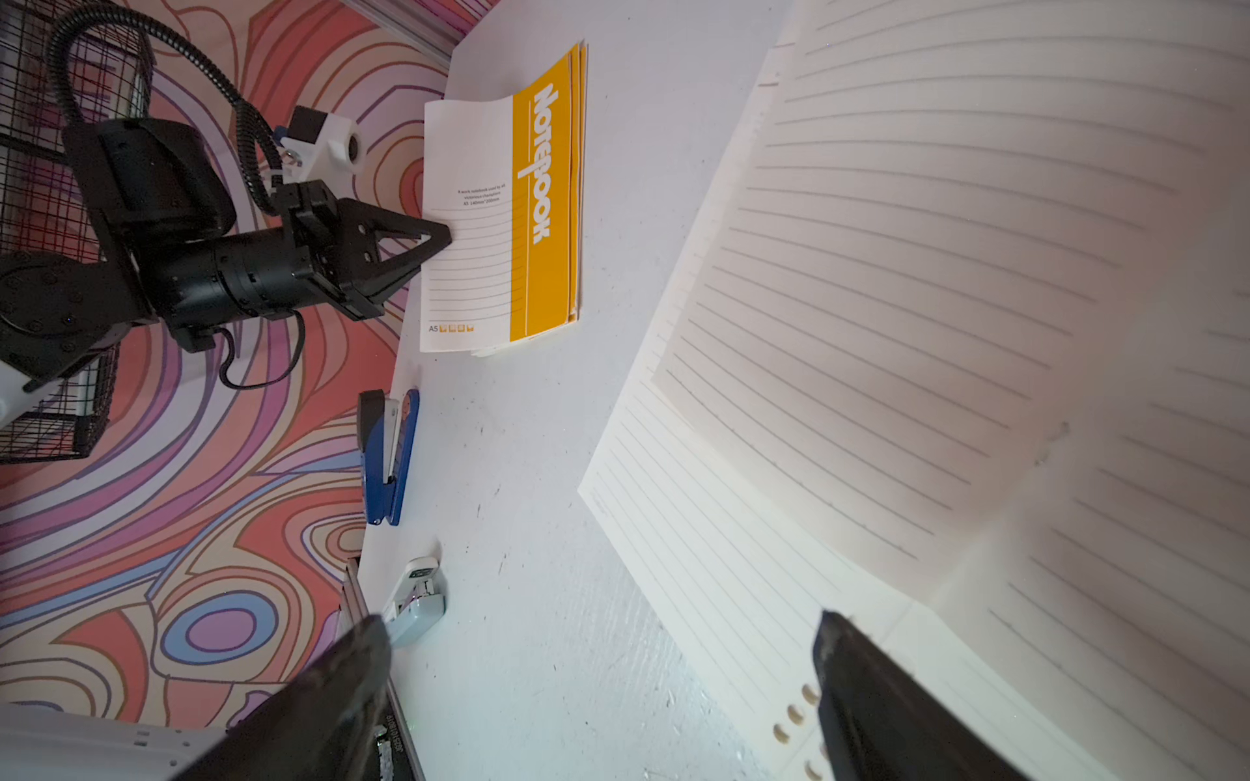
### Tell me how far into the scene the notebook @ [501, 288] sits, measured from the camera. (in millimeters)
359 mm.

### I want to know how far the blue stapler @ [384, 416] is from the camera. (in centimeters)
50.2 cm.

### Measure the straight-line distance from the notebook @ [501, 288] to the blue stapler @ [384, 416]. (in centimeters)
24.5 cm.

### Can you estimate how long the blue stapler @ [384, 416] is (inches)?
5.4 in.

